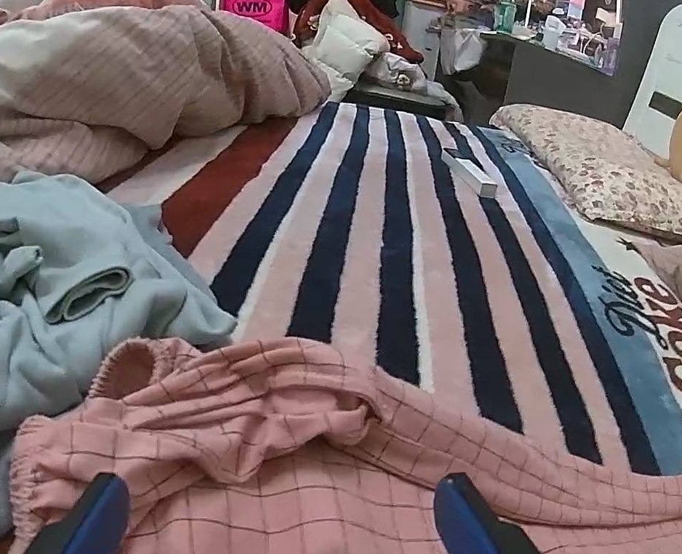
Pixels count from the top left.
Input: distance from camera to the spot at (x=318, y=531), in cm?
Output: 14.8
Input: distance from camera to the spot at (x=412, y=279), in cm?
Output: 41.8
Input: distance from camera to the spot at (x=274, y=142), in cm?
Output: 71.4
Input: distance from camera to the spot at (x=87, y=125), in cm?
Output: 46.0
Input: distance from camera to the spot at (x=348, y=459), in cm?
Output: 18.5
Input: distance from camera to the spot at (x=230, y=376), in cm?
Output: 17.7
